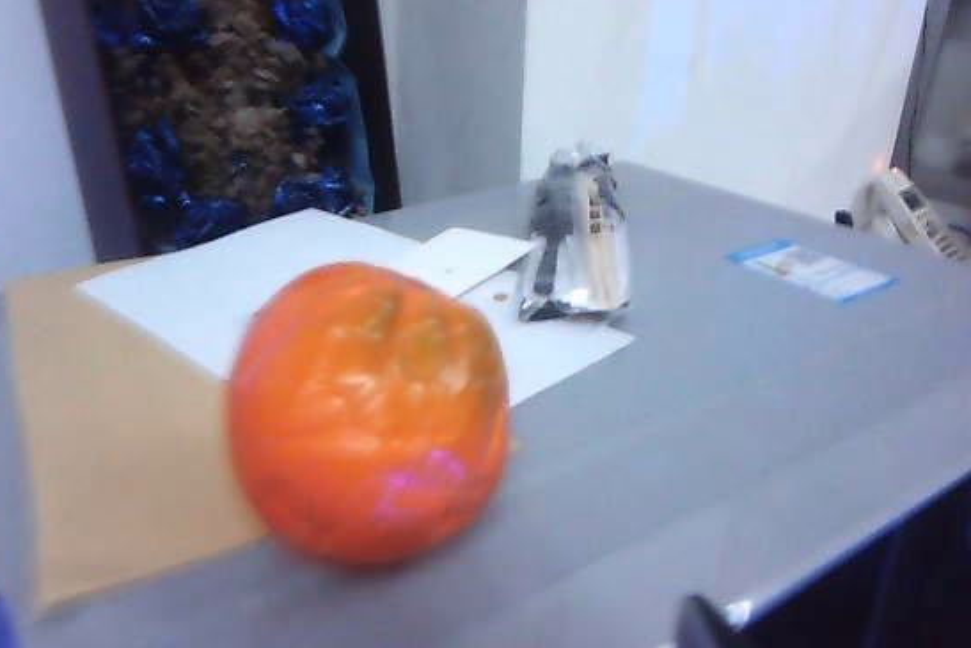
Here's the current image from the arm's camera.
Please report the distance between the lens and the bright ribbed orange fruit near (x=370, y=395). 18.2 cm.
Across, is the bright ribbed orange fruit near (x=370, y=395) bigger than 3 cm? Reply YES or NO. YES.
